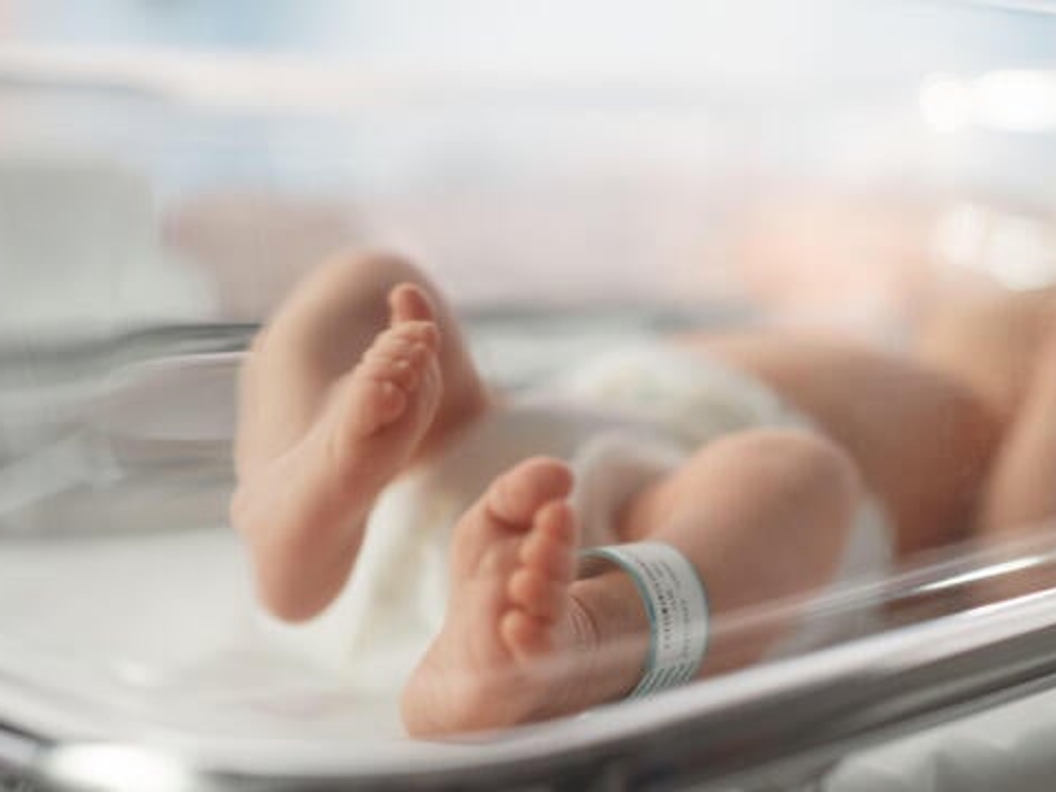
Prompt: What distance separates the hospital id ankle tag seen at (665, 610) from the newborn baby seen at (680, 467)? Give it in centimetres. Roughly is fine. Reply in plain English.
Response: The distance separating the hospital id ankle tag seen at (665, 610) and the newborn baby seen at (680, 467) is roughly 10cm.

